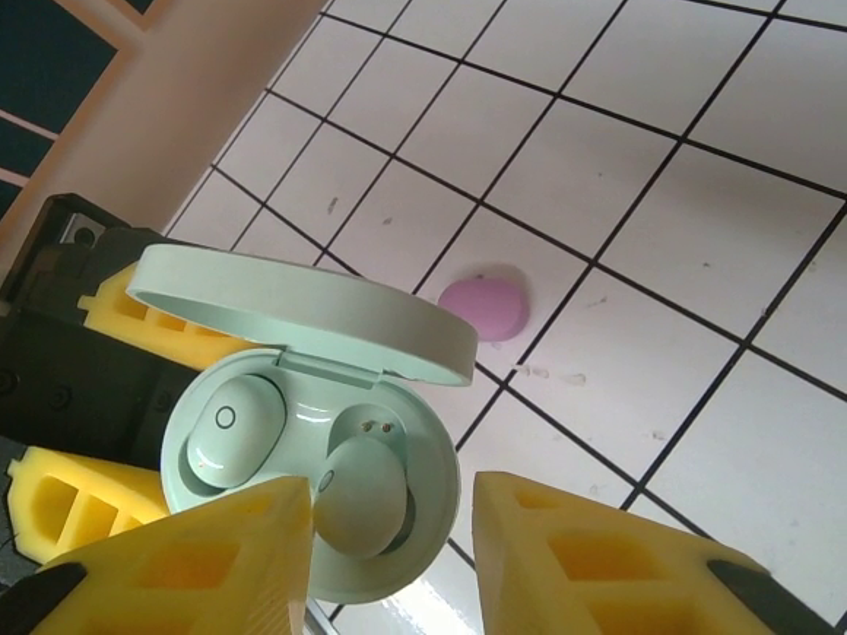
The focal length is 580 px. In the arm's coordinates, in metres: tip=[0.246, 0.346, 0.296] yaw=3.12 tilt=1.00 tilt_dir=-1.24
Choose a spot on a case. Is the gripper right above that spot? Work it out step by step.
Case: at (292, 416)
Where the gripper would land: (393, 503)
Offset right in the image ≈ -0.020 m
Offset up in the image ≈ 0.017 m
Image right, in the arm's axes = (cos(yaw), sin(yaw)) = (cos(3.12), sin(3.12)) = (-1.000, 0.022)
Image up, in the arm's axes = (-sin(yaw), cos(yaw)) = (-0.022, -1.000)
Move = offset right · image right + offset up · image up = -0.020 · (-1.000, 0.022) + 0.017 · (-0.022, -1.000) = (0.020, -0.017) m
Goal = tip + move = (0.246, 0.346) + (0.020, -0.017) = (0.266, 0.329) m
Distance to move = √(0.020² + (-0.017)²) = 0.026 m
Lined up (within 0.02 m)? 0.026 ≥ 0.02, so no
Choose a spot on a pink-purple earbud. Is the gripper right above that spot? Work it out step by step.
Pink-purple earbud: at (485, 307)
Where the gripper would land: (393, 503)
Offset right in the image ≈ -0.068 m (measured parallel to the ground, though from here the point appears right of the landing spot)
Offset up in the image ≈ 0.153 m
Image right, in the arm's axes = (cos(yaw), sin(yaw)) = (cos(3.12), sin(3.12)) = (-1.000, 0.022)
Image up, in the arm's axes = (-sin(yaw), cos(yaw)) = (-0.022, -1.000)
Move = offset right · image right + offset up · image up = -0.068 · (-1.000, 0.022) + 0.153 · (-0.022, -1.000) = (0.065, -0.154) m
Goal = tip + move = (0.246, 0.346) + (0.065, -0.154) = (0.311, 0.192) m
Distance to move = √(0.065² + (-0.154)²) = 0.167 m
Lined up (within 0.02 m)? 0.167 ≥ 0.02, so no
